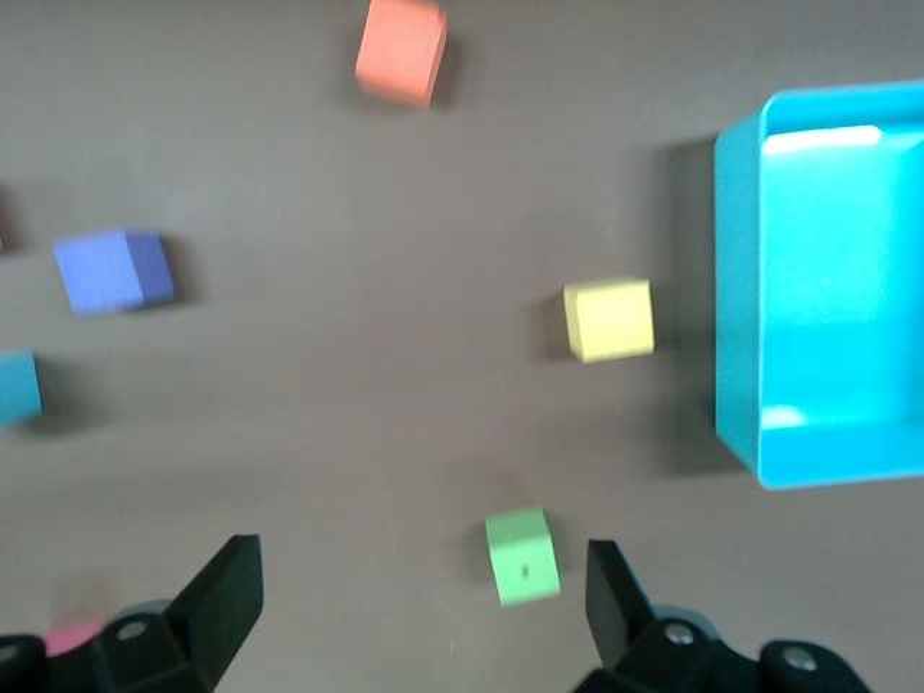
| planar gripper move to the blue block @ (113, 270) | Left: 11.3 in / up: 3.5 in. |
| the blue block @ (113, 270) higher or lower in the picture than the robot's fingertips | Higher. |
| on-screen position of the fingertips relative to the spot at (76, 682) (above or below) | Above. |
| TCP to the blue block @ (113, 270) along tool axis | 12.9 in. |
